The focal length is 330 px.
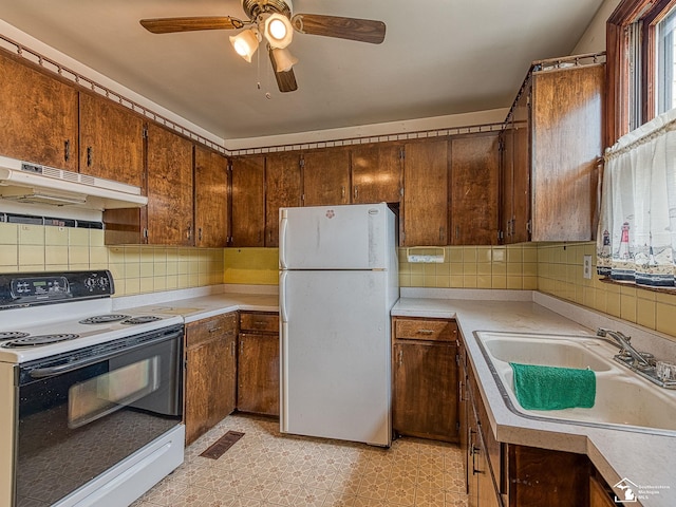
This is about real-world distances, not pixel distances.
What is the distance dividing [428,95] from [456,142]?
0.39 m

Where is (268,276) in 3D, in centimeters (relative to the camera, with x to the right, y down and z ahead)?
(-67, 22, 322)

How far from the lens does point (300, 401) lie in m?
2.30

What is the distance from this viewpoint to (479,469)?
125 centimetres

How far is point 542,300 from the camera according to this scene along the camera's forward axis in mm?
2422

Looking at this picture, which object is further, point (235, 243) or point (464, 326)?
point (235, 243)

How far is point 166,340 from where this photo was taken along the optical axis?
193cm

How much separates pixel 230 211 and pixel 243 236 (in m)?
0.26

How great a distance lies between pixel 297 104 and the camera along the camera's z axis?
2.48 m

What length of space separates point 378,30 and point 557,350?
1539mm

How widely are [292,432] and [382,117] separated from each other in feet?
8.19

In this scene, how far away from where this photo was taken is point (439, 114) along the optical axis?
2.69 m

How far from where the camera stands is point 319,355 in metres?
2.26

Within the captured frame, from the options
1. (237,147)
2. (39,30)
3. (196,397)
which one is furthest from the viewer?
(237,147)

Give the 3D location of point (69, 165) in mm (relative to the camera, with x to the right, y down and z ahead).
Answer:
(-1375, -451, 1705)

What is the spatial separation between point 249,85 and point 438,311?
76.9 inches

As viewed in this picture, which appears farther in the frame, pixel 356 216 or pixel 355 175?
pixel 355 175

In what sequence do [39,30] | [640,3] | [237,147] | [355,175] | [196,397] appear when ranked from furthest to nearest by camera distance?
1. [237,147]
2. [355,175]
3. [196,397]
4. [39,30]
5. [640,3]

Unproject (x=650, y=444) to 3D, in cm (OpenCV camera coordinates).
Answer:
(66, 40, 71)

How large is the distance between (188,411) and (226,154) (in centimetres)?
207

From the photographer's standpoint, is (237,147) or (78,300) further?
(237,147)

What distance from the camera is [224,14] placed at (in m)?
1.58

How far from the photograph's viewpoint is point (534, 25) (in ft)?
5.45
